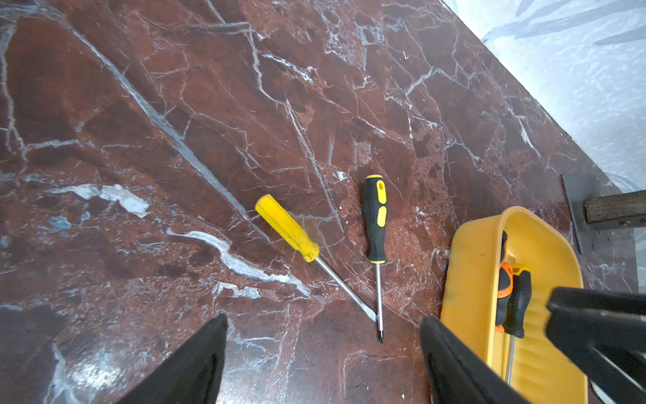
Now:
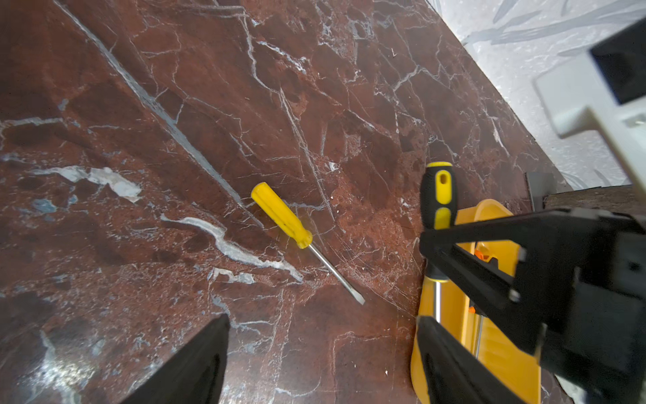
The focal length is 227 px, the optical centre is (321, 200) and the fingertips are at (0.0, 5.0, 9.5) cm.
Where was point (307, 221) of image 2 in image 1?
[314, 233]
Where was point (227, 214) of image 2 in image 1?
[233, 227]
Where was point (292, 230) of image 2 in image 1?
[298, 243]
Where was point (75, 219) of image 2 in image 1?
[87, 234]
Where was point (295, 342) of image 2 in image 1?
[302, 360]
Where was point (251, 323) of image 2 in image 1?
[256, 340]
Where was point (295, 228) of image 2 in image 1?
[301, 241]
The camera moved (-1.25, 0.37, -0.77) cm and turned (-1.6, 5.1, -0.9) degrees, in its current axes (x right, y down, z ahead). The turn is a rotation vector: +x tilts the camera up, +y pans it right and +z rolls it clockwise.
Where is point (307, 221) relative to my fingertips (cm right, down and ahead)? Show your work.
Same point in image 1: (314, 233)
Lens distortion: small
With the camera's turn undone = (314, 233) rotated by (1.6, -5.1, 0.9) degrees = (293, 226)
Shift in x = 293 - 307 = -14 px
Pixels from centre = 293 - 321 = -28 px
Depth = (focal length * move right - pixels from centre * move ahead) / shift = (227 * (-1.25) - (-28) * (-0.77)) / (-14) = (-283.75 - 21.56) / (-14) = -305.31 / (-14) = 21.8 cm
Right of the camera ≈ -1.4 cm
Down from the camera ≈ 1.8 cm
From the fingertips = (right, down, depth) - fingertips = (-1.4, 1.8, 21.8) - (0.0, 5.0, 9.5) = (-1.4, -3.2, 12.3) cm
Between the fingers? no
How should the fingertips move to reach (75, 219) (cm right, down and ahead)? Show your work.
Same point in image 1: (87, 234)
Lens distortion: small
With the camera's turn undone = (87, 234) rotated by (1.6, -5.1, 0.9) degrees = (42, 227)
Shift in x = 42 - 75 = -33 px
Pixels from centre = 42 - 321 = -279 px
Depth = (focal length * move right - pixels from centre * move ahead) / shift = (227 * (-1.25) - (-279) * (-0.77)) / (-33) = (-283.75 - 214.83) / (-33) = -498.58 / (-33) = 15.1 cm
Right of the camera ≈ -16.4 cm
Down from the camera ≈ 1.1 cm
From the fingertips = (right, down, depth) - fingertips = (-16.4, 1.1, 15.1) - (0.0, 5.0, 9.5) = (-16.4, -3.9, 5.6) cm
Between the fingers? no
